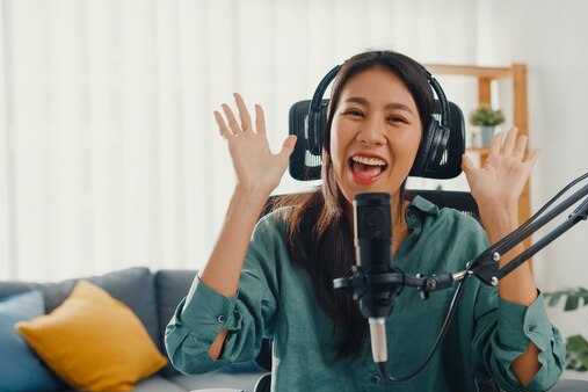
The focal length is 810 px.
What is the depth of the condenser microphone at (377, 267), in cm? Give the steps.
Opposite edges: (371, 192), (383, 362)
Actual size parallel to the image plane: about 18.0 cm
Size in pixels = sqrt((383 - 371)^2 + (362 - 192)^2) = 170 px
Distance from the camera = focal length * actual size / size in pixels = 810 * 18.0 / 170 = 85.8 cm
